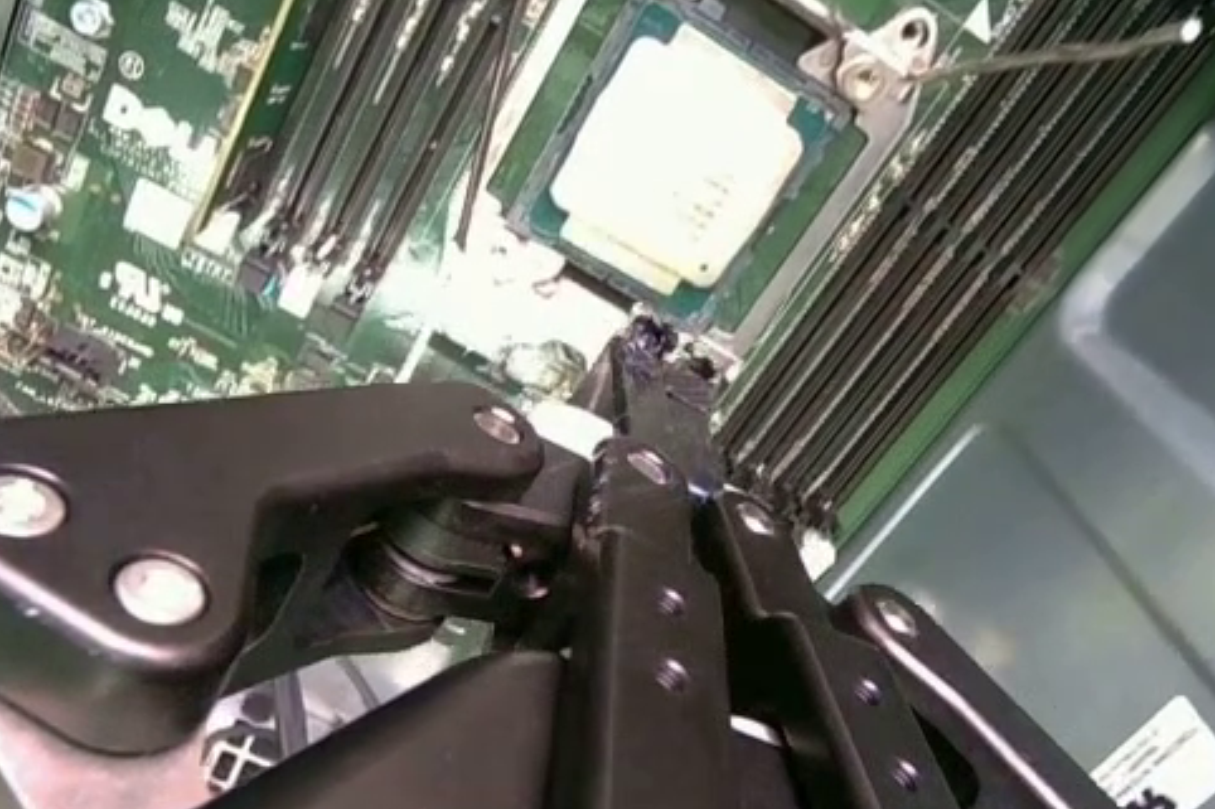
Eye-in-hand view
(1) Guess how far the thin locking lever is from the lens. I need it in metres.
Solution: approximately 0.201 meters
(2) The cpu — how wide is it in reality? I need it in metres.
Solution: approximately 0.042 meters
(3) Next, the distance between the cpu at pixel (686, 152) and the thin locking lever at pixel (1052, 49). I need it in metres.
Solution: approximately 0.077 meters
